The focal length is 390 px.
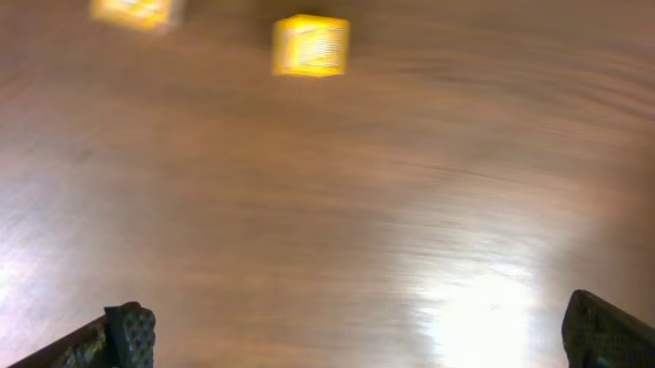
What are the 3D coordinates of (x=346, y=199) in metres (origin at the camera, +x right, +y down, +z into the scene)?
(0.015, 0.012, 0.288)

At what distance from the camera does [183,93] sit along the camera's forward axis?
256 millimetres

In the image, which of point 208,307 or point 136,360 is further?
point 208,307

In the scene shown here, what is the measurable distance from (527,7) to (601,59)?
0.072 metres

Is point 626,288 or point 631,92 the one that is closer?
point 631,92

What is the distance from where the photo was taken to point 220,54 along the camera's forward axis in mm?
252

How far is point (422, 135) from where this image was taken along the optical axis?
28.0cm

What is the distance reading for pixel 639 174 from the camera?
308 mm

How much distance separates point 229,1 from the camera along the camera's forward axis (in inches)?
9.65

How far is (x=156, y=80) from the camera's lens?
252mm

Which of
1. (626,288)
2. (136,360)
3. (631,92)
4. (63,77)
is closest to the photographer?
(136,360)

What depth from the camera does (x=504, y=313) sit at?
0.333 metres

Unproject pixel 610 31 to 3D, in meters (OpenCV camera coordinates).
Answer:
(0.208, -0.112, 0.274)

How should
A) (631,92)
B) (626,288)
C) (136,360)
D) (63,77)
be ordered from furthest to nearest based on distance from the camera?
1. (626,288)
2. (631,92)
3. (63,77)
4. (136,360)

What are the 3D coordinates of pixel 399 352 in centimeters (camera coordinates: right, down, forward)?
(6.2, 14.5, 33.2)

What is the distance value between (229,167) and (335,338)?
0.164m

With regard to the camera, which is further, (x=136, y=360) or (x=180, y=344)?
(x=180, y=344)

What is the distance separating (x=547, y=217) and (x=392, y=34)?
193mm

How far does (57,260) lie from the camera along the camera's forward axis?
278mm

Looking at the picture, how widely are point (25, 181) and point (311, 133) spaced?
0.616 ft

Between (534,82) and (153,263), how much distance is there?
305mm

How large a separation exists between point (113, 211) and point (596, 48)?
1.190 feet

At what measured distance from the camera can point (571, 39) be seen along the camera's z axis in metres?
0.273
